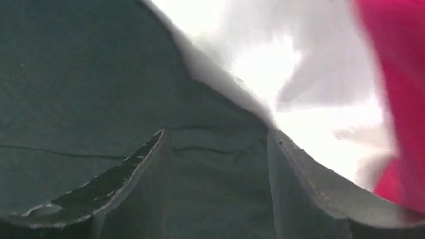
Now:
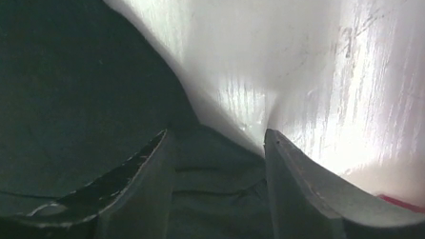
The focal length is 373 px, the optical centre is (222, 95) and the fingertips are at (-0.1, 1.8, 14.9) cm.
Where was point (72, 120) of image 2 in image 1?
[89, 80]
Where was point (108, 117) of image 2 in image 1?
[117, 77]
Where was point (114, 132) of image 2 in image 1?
[125, 92]
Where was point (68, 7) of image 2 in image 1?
out of view
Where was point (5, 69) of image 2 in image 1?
[30, 34]
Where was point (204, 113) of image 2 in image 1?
[198, 69]
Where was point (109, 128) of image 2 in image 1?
[119, 87]
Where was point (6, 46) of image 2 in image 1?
[27, 12]
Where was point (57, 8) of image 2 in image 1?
out of view
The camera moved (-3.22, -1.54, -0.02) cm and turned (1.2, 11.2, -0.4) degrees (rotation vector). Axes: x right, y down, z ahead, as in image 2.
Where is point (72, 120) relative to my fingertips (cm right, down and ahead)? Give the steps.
Same point in image 1: (89, 80)
Lens distortion: small
With the camera's turn undone = (89, 80) rotated by (-1.2, -11.2, 0.4) degrees = (0, 85)
Shift in x = 0 - 72 = -72 px
Pixels from centre = 0 - 222 = -222 px
Depth = (focal length · move right - pixels from centre · move ahead) / shift = (373 · (-3.22) - (-222) · (-0.02)) / (-72) = (-1201.06 - 4.44) / (-72) = -1205.5 / (-72) = 16.7 cm
Right of the camera = (x - centre x) · depth / focal length = (72 - 222) · 16.7 / 373 = -6.7 cm
Down from the camera = (y - centre y) · depth / focal length = (120 - 95) · 16.7 / 373 = 1.1 cm
From the fingertips = (right, down, depth) - fingertips = (-6.7, 1.1, 16.7) - (-0.1, 1.8, 14.9) = (-6.6, -0.7, 1.8) cm
Between the fingers? no
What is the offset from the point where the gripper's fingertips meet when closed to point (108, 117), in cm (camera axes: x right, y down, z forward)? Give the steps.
Same point in image 1: (117, 77)
Lens distortion: small
With the camera's turn undone = (117, 77) rotated by (-1.2, -11.2, 0.4) degrees = (33, 83)
Shift in x = 33 - 108 = -75 px
Pixels from centre = 33 - 222 = -189 px
Depth = (focal length · move right - pixels from centre · move ahead) / shift = (373 · (-3.22) - (-189) · (-0.02)) / (-75) = (-1201.06 - 3.78) / (-75) = -1204.84 / (-75) = 16.1 cm
Right of the camera = (x - centre x) · depth / focal length = (108 - 222) · 16.1 / 373 = -4.9 cm
Down from the camera = (y - centre y) · depth / focal length = (117 - 95) · 16.1 / 373 = 0.9 cm
From the fingertips = (right, down, depth) - fingertips = (-4.9, 0.9, 16.1) - (-0.1, 1.8, 14.9) = (-4.8, -0.9, 1.2) cm
Between the fingers? maybe
